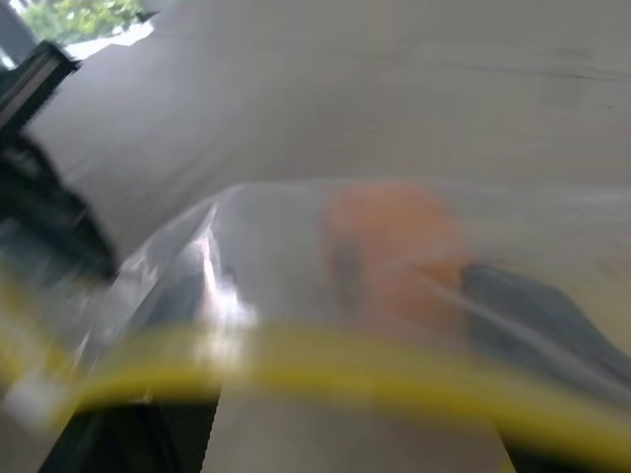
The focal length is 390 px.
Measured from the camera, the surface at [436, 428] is 11.5 centimetres away.
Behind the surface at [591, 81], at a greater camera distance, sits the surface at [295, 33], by 16.2 centimetres.
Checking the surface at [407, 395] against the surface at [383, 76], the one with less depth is the surface at [407, 395].
